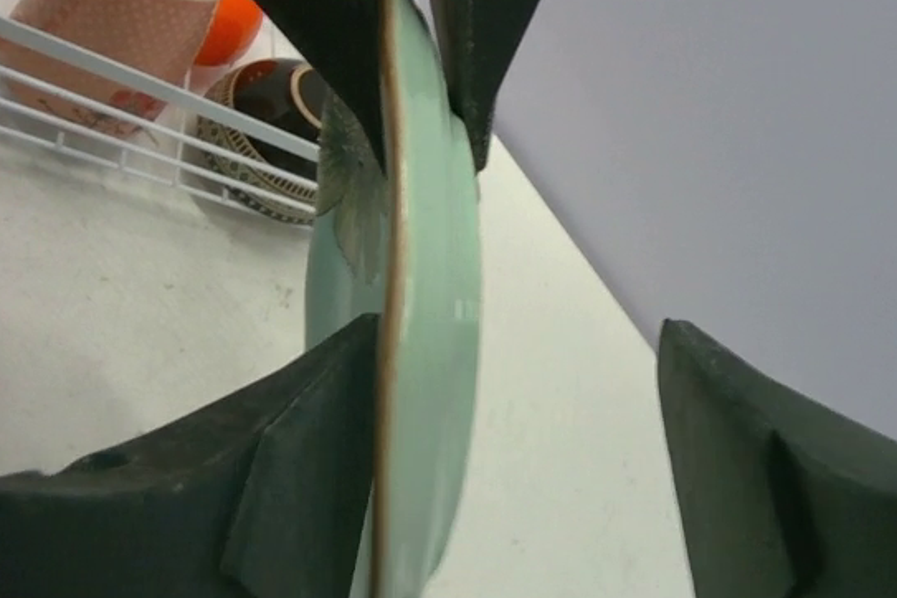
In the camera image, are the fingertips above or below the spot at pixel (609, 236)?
Below.
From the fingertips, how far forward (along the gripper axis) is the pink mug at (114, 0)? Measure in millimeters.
203 millimeters.
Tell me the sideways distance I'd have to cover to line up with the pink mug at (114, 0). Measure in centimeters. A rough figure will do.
18 centimeters to the left.
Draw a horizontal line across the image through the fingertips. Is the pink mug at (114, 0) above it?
Yes.
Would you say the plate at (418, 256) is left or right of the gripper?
Left.
